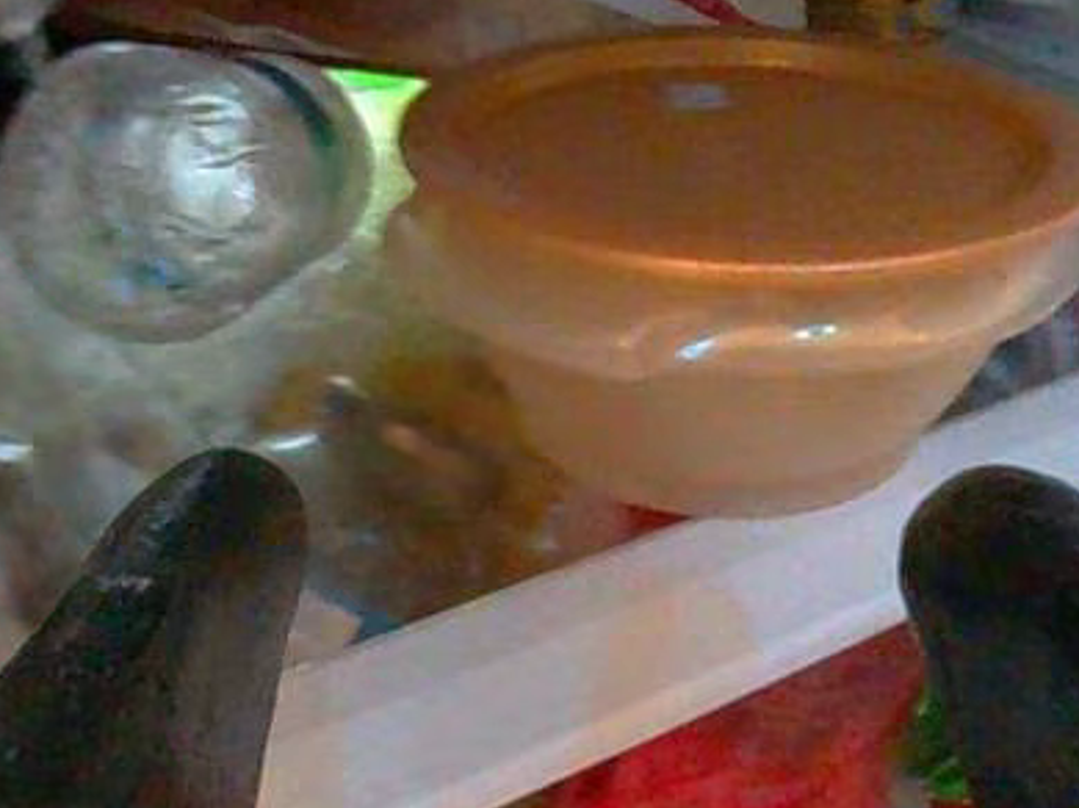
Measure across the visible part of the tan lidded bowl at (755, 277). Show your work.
True size ≈ 10.7 cm
Edges: (387, 241), (1059, 307)
Apparent size = √((1059 − 387)² + (307 − 241)²) = 675 px
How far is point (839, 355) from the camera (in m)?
0.16
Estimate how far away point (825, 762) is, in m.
0.29
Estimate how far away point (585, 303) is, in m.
0.16
